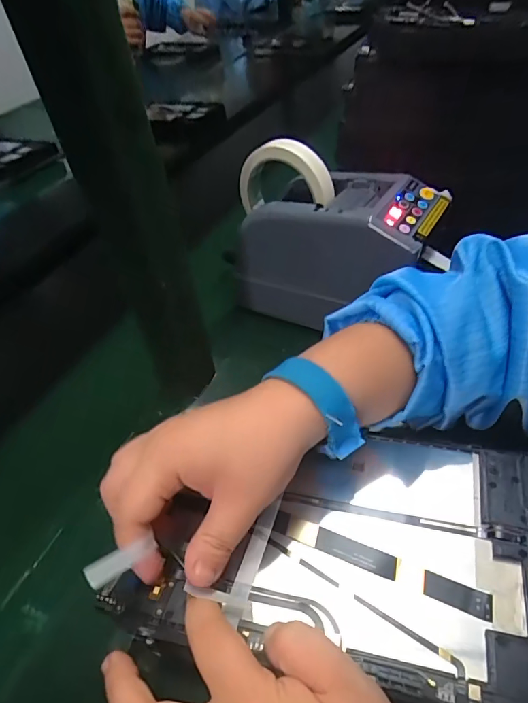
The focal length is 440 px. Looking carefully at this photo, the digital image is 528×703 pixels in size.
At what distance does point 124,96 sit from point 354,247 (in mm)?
210

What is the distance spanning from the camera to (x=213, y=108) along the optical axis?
1.247 metres

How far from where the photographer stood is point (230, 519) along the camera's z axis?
203 mm

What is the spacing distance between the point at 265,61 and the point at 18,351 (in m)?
1.670

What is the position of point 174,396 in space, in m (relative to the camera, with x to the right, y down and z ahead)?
(-0.093, 0.054, 0.466)

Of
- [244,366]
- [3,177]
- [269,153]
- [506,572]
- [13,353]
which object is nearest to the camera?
[506,572]

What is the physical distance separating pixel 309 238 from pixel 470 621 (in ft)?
1.104

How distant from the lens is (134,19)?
1.650 m

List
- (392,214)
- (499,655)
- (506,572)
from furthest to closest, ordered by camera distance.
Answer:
(392,214) → (506,572) → (499,655)

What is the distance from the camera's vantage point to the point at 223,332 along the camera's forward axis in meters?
0.490

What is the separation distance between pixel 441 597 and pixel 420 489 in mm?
125

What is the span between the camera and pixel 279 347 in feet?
1.630

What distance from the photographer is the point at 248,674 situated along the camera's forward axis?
0.166 meters

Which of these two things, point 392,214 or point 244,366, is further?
point 244,366

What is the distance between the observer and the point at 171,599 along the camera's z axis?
8.46 inches

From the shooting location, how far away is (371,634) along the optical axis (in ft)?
0.625

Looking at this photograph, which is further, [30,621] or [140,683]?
[30,621]

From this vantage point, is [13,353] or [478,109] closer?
[478,109]

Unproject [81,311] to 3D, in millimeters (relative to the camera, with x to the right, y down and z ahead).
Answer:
(-324, -59, 829)

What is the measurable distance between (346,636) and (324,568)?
0.114 ft

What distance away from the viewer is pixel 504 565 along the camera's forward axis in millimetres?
208

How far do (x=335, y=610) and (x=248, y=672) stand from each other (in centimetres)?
5.5

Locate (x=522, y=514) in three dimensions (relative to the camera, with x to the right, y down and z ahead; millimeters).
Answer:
(146, 93, 224)
